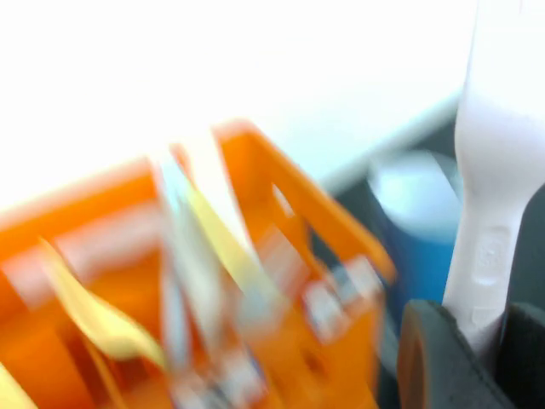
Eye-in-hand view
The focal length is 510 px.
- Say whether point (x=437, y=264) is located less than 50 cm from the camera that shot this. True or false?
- True
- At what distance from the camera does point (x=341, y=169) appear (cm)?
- 59.5 cm
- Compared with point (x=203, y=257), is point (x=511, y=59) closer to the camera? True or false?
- True
